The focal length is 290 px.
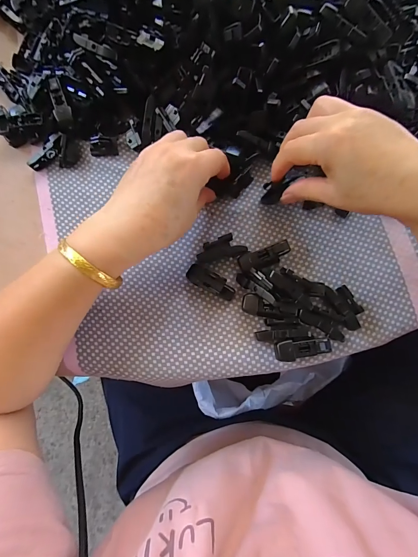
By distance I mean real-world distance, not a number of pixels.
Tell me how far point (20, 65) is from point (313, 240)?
1.170ft

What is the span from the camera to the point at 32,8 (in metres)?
0.318

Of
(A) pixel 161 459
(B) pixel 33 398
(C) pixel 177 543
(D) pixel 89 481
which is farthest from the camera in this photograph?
(D) pixel 89 481

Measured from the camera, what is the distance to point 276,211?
286 mm

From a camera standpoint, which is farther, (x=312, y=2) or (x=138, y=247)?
(x=312, y=2)

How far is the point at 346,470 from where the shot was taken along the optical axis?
0.268 m

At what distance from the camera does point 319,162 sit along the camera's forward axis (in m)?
0.219

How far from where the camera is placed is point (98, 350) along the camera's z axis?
0.885ft

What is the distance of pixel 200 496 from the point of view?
23.9 cm

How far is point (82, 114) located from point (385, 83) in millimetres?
279

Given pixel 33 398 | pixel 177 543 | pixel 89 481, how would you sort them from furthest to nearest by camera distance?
pixel 89 481
pixel 33 398
pixel 177 543

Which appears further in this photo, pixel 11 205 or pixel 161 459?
pixel 161 459

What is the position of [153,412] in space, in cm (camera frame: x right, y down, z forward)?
(-8.6, 20.8, 45.5)

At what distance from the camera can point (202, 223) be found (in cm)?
28.8

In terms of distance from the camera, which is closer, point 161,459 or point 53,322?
point 53,322

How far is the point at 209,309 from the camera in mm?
273

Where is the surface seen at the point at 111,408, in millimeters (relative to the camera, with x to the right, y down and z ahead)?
(-167, 223, 506)

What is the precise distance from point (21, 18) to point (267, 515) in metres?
0.546

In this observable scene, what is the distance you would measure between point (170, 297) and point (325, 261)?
0.149 meters

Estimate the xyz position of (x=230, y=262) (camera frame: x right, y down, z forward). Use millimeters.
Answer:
(21, -15, 281)

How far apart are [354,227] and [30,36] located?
398 millimetres

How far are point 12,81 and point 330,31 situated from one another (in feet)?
1.039

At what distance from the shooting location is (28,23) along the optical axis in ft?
1.056
